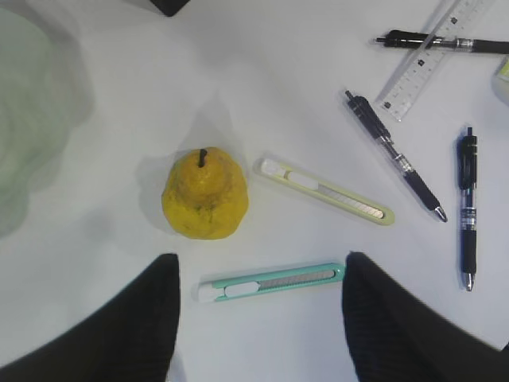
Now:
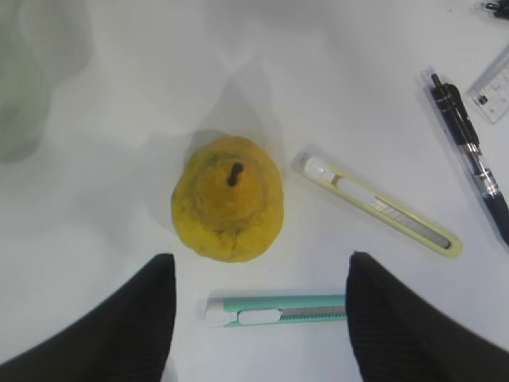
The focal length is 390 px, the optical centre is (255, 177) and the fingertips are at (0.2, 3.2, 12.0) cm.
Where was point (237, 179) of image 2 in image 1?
[204, 161]
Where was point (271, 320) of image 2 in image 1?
[251, 291]
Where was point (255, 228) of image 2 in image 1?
[225, 204]
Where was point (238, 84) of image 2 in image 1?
[205, 113]
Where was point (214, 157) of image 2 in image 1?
[188, 156]
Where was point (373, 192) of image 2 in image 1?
[317, 181]
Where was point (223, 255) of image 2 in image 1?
[203, 228]
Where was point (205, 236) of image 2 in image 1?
[188, 216]
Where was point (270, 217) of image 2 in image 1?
[235, 197]
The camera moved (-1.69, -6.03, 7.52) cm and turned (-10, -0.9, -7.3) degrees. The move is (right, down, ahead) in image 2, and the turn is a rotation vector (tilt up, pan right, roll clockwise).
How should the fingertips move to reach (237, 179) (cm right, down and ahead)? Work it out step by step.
Same point in image 1: (204, 161)
Lens distortion: small
With the camera's turn undone = (204, 161) rotated by (10, 0.9, 7.3) degrees = (216, 86)
Parallax in y = 86 - 179 = -93 px
Pixels from centre = 86 - 177 = -91 px
Depth = (focal length × move down - pixels from centre × move ahead) / parallax = (390 × (-6.03) - (-91) × 7.52) / (-93) = (-2351.7 - (-684.32)) / (-93) = -1667.38 / (-93) = 17.9 cm
Right of the camera = (x - centre x) × depth / focal length = (237 - 255) × 17.9 / 390 = -0.8 cm
Down from the camera = (y - centre y) × depth / focal length = (179 - 177) × 17.9 / 390 = 0.1 cm
From the fingertips = (right, down, depth) - fingertips = (-0.8, 0.1, 17.9) - (0.2, 3.2, 12.0) = (-1.0, -3.1, 5.9) cm
Would the fingertips close on that exact spot? no
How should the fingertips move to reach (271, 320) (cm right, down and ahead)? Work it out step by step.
Same point in image 1: (251, 291)
Lens distortion: small
With the camera's turn undone = (251, 291) rotated by (10, 0.9, 7.3) degrees = (247, 219)
Parallax in y = 219 - 320 = -101 px
Pixels from centre = 219 - 177 = 42 px
Depth = (focal length × move down - pixels from centre × move ahead) / parallax = (390 × (-6.03) - 42 × 7.52) / (-101) = (-2351.7 - 315.84) / (-101) = -2667.54 / (-101) = 26.4 cm
Right of the camera = (x - centre x) × depth / focal length = (271 - 255) × 26.4 / 390 = 1.1 cm
Down from the camera = (y - centre y) × depth / focal length = (320 - 177) × 26.4 / 390 = 9.7 cm
From the fingertips = (right, down, depth) - fingertips = (1.1, 9.7, 26.4) - (0.2, 3.2, 12.0) = (0.9, 6.5, 14.4) cm
Would the fingertips close on that exact spot? no
